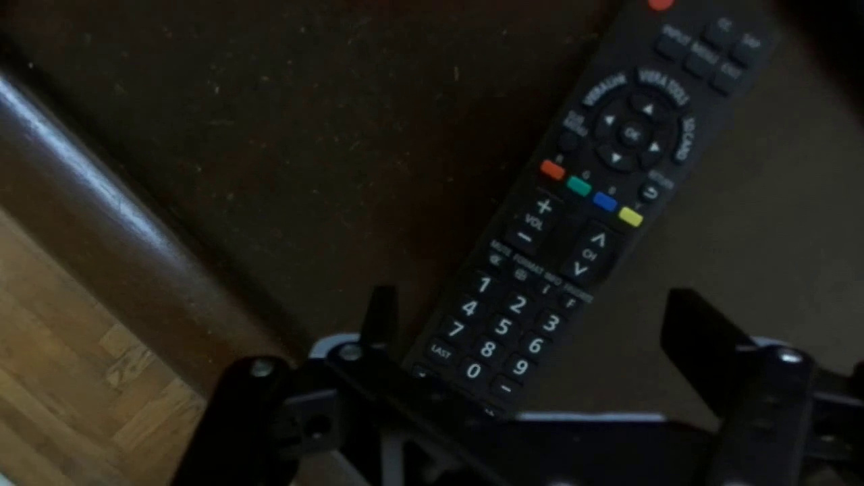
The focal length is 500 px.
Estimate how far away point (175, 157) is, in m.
0.203
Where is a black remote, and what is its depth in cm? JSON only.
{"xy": [685, 49], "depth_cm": 15.9}
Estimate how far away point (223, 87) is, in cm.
19.5
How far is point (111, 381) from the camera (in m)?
1.025
